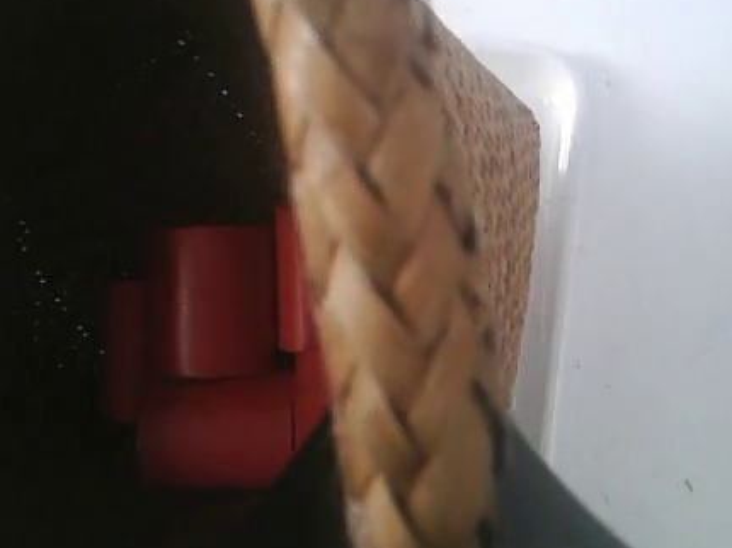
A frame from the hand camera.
**Question:** depth of pixel [613, 176]
[cm]
**Answer:** ~36.8 cm

**Question:** Find the distance between pixel [669, 130] and the camera. [cm]
**Answer:** ~37.0 cm

**Question:** Report the depth value at pixel [637, 99]. [cm]
**Answer:** ~37.3 cm

